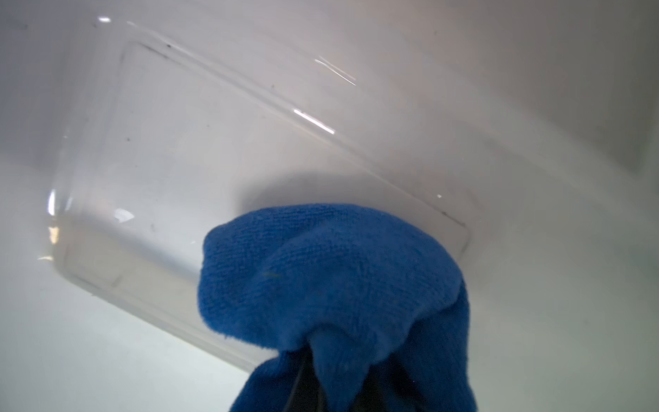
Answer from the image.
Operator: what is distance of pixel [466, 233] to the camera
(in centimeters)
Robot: Roughly 10.6 cm
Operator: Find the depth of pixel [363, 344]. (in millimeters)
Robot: Roughly 65 mm
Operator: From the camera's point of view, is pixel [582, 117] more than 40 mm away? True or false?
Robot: True
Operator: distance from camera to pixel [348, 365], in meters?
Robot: Roughly 0.061 m
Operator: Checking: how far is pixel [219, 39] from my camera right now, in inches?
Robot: Roughly 3.8 in
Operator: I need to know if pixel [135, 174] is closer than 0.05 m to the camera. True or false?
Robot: False
